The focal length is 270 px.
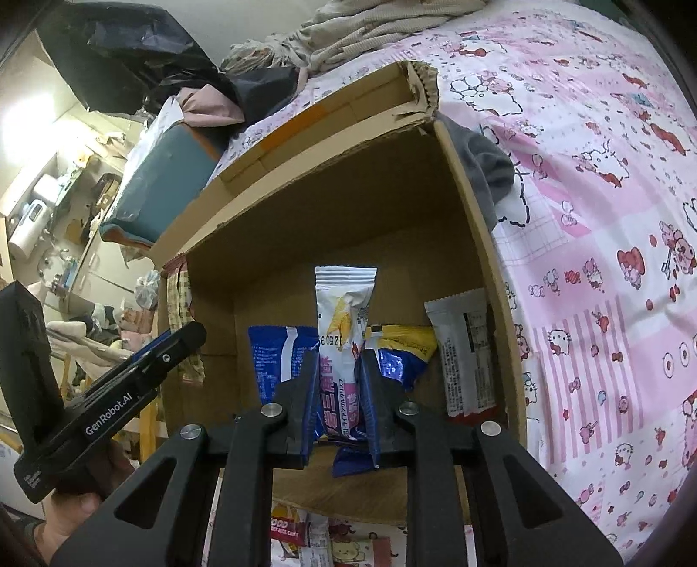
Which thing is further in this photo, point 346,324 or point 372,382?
point 346,324

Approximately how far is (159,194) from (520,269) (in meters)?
0.69

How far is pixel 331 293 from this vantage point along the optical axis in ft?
0.40

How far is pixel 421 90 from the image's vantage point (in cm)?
12.3

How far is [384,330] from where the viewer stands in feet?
0.63

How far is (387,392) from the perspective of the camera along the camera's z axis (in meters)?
0.09

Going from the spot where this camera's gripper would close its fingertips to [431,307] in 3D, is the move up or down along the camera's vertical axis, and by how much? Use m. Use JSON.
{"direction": "up", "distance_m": 0.025}

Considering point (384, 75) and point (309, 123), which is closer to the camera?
point (384, 75)

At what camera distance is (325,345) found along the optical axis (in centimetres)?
11.3

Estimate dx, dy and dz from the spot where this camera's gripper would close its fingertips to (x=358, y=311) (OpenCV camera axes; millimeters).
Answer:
(8, -28, -13)

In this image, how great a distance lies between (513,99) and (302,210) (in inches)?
11.99

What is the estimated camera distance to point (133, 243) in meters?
0.45

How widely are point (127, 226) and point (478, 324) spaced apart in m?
0.62

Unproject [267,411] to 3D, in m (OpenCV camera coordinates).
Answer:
(-0.022, 0.038, 0.076)

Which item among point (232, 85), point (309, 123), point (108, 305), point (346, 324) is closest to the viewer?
point (346, 324)

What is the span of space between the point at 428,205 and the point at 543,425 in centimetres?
17.9

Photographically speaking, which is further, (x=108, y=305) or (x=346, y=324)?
(x=108, y=305)

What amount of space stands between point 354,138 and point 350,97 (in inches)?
6.15

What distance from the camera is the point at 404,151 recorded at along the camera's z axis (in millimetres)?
124

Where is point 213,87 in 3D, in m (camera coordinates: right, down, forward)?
(-0.449, -0.733, 0.689)

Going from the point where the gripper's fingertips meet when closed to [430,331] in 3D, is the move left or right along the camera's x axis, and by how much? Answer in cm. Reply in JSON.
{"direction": "right", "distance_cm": 6.4}

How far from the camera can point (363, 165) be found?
135mm

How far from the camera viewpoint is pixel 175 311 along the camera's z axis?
0.18 m

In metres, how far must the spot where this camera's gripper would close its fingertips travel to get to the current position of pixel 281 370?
0.10

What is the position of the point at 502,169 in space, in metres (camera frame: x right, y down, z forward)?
(0.143, -0.104, 0.183)

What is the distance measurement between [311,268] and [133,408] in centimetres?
19.6

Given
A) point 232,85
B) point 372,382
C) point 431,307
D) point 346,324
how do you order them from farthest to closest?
1. point 232,85
2. point 431,307
3. point 346,324
4. point 372,382
